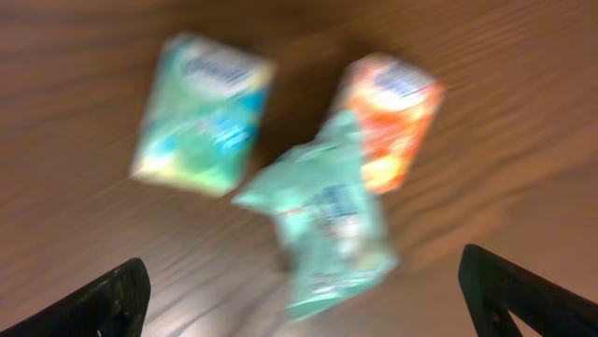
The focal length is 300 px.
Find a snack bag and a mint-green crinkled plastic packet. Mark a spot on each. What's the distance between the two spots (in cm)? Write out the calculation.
Snack bag: at (212, 79), depth ≈ 15.3 cm
Mint-green crinkled plastic packet: at (308, 190), depth ≈ 16.8 cm
Offset in the image plane ≈ 7.6 cm
Depth offset = 16.8 - 15.3 = 1.5 cm
Distance = √(offset in the image plane² + depth offset²) = √(7.6² + 1.5²) = 7.7 cm
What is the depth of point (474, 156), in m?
0.23
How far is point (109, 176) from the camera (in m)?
0.18
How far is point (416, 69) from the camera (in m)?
0.21
